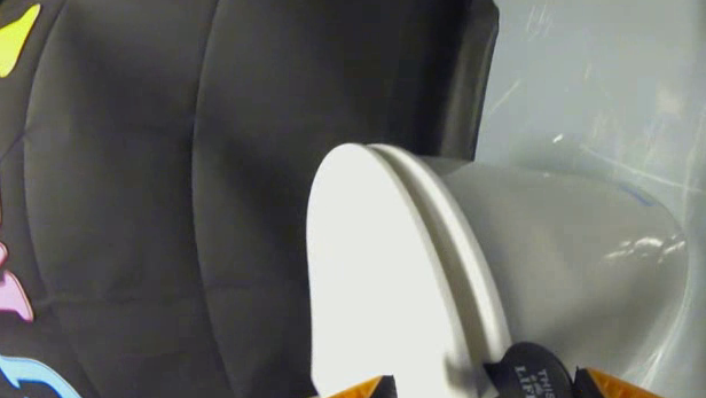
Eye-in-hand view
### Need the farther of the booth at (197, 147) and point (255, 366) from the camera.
Point (255, 366)

